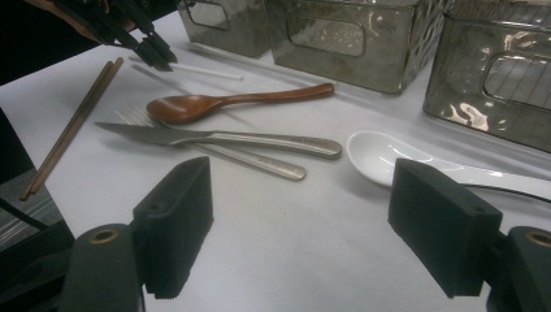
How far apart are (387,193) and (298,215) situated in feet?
0.199

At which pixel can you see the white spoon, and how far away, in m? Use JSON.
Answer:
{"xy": [384, 156], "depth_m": 0.195}

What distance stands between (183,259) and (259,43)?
316 mm

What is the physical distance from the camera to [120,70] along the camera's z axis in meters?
0.390

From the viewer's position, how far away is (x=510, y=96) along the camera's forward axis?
0.176 metres

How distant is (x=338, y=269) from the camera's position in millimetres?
156

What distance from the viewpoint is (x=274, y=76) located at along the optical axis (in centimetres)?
31.3

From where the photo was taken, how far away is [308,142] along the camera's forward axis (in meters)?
0.224

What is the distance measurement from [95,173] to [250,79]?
178 millimetres

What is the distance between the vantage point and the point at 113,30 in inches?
11.12

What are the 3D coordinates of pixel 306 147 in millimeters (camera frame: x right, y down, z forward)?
(24, -7, 220)

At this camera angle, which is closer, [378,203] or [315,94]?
[378,203]

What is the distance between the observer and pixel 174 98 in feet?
0.895

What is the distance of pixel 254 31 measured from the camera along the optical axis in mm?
329

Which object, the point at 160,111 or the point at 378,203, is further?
the point at 160,111

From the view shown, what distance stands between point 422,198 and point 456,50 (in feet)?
0.484

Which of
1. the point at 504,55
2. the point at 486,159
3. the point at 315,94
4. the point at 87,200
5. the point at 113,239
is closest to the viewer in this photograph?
the point at 113,239

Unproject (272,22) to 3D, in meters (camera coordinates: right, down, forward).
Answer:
(-0.003, -0.136, 0.288)
